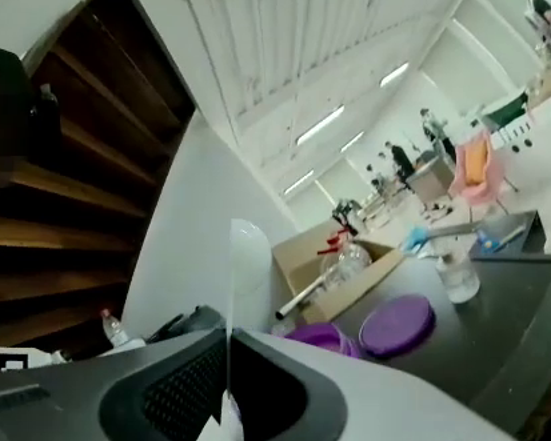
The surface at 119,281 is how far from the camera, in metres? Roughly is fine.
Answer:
1.19 m or so.
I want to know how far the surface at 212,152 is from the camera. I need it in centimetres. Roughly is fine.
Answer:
It's roughly 160 cm from the lens.
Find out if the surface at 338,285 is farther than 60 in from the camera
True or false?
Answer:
false
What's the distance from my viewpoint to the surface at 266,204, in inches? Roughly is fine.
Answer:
Approximately 63 in.
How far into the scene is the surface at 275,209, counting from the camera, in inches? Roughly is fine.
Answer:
Roughly 63 in from the viewpoint.
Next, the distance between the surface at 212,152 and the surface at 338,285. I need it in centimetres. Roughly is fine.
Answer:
My estimate is 138 cm.
